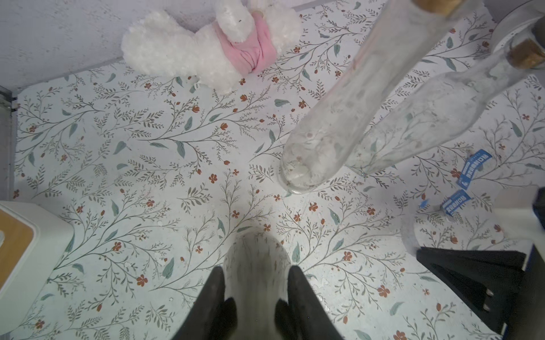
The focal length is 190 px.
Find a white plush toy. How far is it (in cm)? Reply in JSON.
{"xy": [237, 45], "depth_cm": 30.9}
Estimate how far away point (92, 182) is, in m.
0.38
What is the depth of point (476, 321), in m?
0.30
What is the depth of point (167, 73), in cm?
33.3
